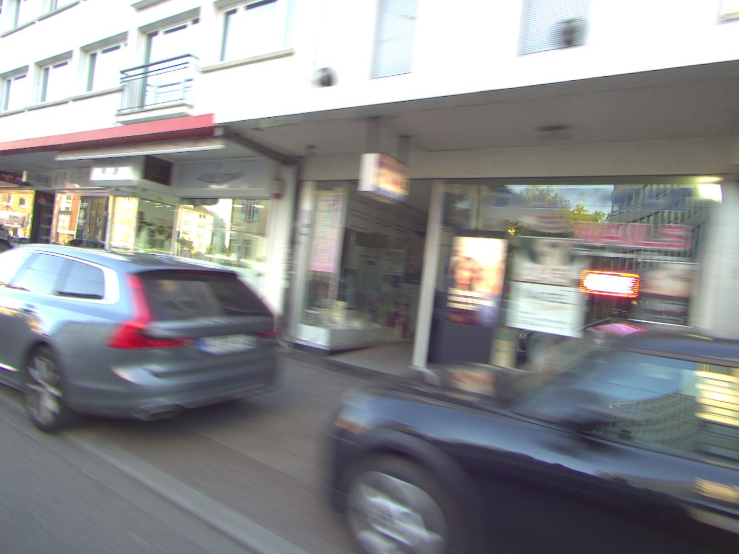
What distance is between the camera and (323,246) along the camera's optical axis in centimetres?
806

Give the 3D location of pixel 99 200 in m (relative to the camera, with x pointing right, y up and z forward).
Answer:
(-8.43, 2.31, 14.87)

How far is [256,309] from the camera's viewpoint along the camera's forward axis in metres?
4.33

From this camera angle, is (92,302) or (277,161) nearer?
(92,302)

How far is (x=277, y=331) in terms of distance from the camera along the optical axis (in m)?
4.45

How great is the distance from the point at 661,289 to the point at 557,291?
116cm

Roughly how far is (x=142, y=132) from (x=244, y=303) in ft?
18.4

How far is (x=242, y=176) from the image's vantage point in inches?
357

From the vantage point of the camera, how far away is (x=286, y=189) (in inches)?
339

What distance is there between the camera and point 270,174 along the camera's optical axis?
8643 millimetres

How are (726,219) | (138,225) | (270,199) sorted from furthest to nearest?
(138,225) > (270,199) > (726,219)

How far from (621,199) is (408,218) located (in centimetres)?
596

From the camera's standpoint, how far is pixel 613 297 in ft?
17.6

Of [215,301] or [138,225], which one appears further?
[138,225]

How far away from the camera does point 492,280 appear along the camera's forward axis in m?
6.31

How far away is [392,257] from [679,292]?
714 cm

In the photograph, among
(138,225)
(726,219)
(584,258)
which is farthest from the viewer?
(138,225)

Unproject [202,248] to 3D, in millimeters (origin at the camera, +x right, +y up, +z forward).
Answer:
(-3823, 630, 10720)

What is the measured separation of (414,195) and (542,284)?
3151 mm

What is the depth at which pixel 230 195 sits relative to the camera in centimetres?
923

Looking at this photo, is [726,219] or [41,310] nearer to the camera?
[41,310]

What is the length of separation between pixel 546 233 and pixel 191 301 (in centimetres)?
436

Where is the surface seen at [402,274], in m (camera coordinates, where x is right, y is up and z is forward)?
(0.90, 0.07, 12.20)
